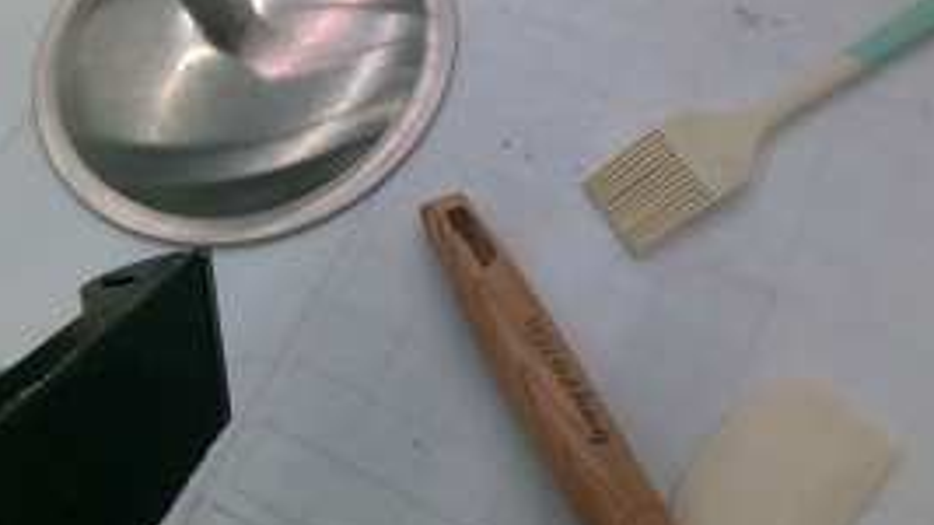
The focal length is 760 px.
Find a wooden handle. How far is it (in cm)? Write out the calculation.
Position in the image: (589, 456)
Edges: (519, 409), (583, 372)
Span in the image = √((583 - 519)² + (409 - 372)²) = 74 px
Actual span ≈ 1.9 cm
Depth = focal length · actual span / span in the image = 760 · 1.9 / 74 = 19.5 cm
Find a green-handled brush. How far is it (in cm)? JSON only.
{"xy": [687, 162], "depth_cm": 23.6}
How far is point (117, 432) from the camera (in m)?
0.07
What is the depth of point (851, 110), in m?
0.25
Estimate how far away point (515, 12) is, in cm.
26.7
